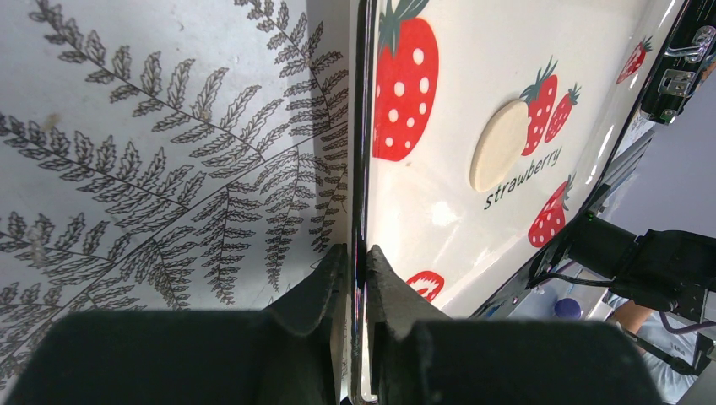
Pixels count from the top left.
How distant is pixel (236, 382) from pixel (665, 94) (millimeters)? Digits only.
519
Let me know how far beyond pixel (84, 245) pixel (455, 198) sits along the viewing direction. In millimeters, please. Digits only.
113
Of the two, pixel (469, 283) and pixel (436, 290), which one is farther back?
pixel (469, 283)
I want to know how far pixel (665, 94) is from the camera. In millimeters, please. Digits only.
394
What depth does the camera see pixel (236, 382) at (millimeters)? Digits only.
33
distance from pixel (436, 290) to pixel (84, 245) (millimeters)? Digits only.
199
Pixel (616, 285) — depth (millimeters)? Digits only.
407
